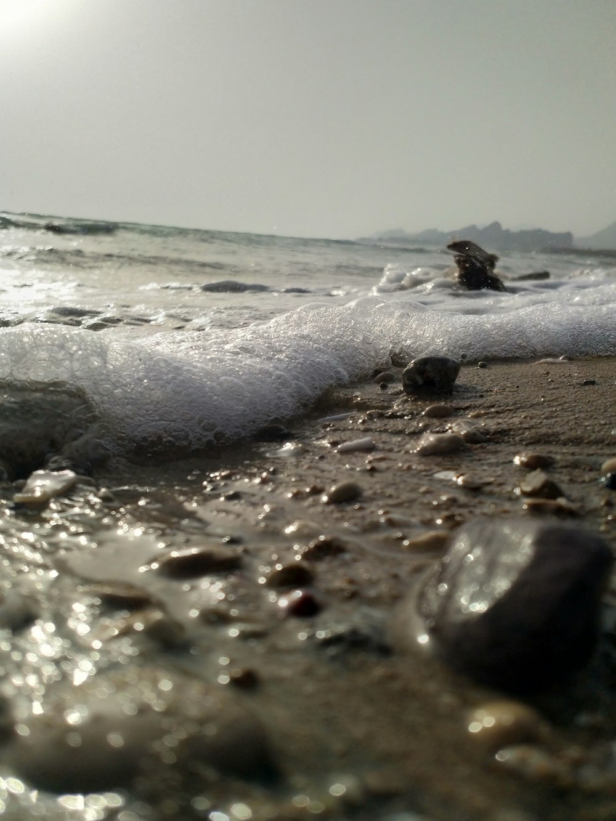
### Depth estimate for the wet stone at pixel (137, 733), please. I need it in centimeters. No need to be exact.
18 centimeters or so.

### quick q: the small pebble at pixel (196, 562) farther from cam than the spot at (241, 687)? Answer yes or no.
yes

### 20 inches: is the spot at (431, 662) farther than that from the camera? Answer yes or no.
no

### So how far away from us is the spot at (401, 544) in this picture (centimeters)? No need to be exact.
Maybe 25 centimeters.

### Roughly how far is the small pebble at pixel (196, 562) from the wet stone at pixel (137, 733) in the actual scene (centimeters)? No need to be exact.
approx 6 centimeters

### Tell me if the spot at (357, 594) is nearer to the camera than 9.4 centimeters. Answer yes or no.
no

